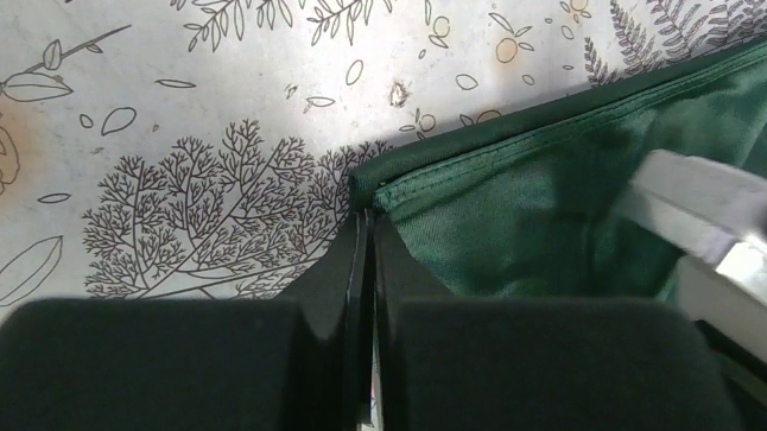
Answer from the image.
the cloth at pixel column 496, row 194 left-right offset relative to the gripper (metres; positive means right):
0.043
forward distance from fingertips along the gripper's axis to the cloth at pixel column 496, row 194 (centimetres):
2.1
